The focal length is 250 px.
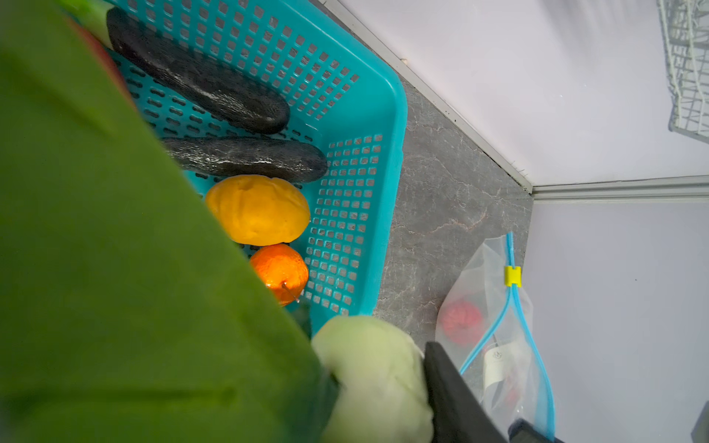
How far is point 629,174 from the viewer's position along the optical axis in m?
0.53

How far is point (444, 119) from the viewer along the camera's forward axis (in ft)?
1.43

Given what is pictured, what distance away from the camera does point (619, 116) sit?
39.5 centimetres

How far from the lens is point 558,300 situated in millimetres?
599

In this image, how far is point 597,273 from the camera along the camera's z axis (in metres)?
0.56

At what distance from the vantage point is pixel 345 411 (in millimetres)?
62

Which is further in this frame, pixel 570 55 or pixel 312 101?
pixel 570 55

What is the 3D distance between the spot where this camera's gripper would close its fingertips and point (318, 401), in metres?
0.04

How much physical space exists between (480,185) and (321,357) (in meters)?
0.52

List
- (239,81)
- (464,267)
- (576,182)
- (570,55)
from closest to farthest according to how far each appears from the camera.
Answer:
(239,81)
(570,55)
(464,267)
(576,182)

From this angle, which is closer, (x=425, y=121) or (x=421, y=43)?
(x=421, y=43)

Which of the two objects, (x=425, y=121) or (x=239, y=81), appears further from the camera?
(x=425, y=121)

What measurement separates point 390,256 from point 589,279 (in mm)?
527

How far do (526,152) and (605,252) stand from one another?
0.28m

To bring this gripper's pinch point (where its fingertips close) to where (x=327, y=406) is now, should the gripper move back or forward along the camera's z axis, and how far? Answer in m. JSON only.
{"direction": "back", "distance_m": 0.033}

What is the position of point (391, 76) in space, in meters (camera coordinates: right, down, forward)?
(0.030, -0.119, 0.224)

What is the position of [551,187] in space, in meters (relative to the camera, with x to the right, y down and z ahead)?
(0.509, -0.076, 0.660)

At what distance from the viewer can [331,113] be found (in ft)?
0.88

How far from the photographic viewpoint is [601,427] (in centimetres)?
50.2

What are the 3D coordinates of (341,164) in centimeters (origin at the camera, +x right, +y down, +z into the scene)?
(-1.9, -5.4, 27.1)

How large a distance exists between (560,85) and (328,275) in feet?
1.38

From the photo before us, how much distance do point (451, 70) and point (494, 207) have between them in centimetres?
28.9

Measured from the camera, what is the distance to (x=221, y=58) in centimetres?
21.6

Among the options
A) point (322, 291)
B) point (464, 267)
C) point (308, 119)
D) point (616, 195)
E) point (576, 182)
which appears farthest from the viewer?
point (576, 182)

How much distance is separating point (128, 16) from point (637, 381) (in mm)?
887

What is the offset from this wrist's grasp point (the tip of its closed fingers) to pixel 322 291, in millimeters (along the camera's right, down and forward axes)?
(-36, 19, 157)

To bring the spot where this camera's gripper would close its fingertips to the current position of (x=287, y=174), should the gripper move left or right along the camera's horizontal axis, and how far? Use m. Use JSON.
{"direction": "left", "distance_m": 0.069}
